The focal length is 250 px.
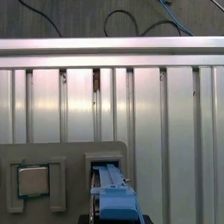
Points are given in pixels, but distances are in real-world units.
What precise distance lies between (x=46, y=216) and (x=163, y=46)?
9.51 inches

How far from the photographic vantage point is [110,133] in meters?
0.29

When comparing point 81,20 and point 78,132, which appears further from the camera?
point 81,20

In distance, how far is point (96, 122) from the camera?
0.977 ft

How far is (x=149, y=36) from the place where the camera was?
118.9cm

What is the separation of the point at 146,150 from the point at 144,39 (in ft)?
0.44

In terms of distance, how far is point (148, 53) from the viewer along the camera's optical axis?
312 mm

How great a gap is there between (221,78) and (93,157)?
0.18m

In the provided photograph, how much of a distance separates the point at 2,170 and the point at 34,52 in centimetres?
14.6

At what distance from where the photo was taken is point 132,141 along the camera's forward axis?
298 millimetres

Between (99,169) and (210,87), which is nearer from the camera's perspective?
(99,169)

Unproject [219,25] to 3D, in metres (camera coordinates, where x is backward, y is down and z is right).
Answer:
(-1.224, -0.404, 0.501)

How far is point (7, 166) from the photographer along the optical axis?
10.43 inches

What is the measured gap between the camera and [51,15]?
3.819 ft

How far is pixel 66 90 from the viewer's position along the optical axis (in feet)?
0.98

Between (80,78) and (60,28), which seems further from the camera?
(60,28)

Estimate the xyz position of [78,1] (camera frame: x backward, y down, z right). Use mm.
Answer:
(-1179, -510, -158)
